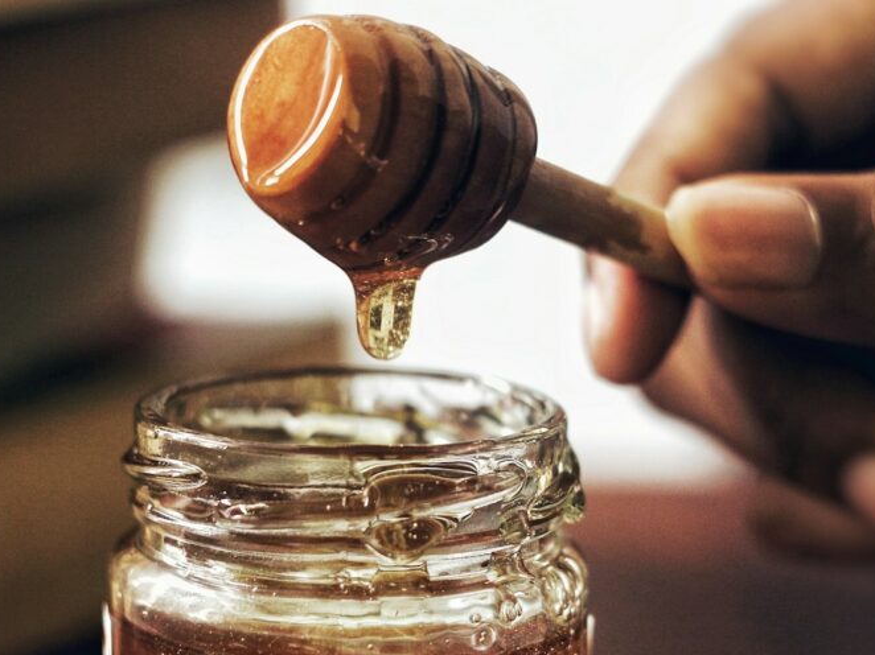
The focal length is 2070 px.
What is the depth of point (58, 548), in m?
0.401
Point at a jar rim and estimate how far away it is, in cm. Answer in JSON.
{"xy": [209, 439], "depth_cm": 25.3}
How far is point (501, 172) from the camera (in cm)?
24.4
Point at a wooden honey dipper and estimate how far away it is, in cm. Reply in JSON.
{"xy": [411, 163], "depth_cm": 23.3}
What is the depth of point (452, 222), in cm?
24.3
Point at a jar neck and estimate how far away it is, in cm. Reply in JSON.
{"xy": [352, 481], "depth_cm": 24.9}
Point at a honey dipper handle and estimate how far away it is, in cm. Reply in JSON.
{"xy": [600, 222], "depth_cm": 28.1}
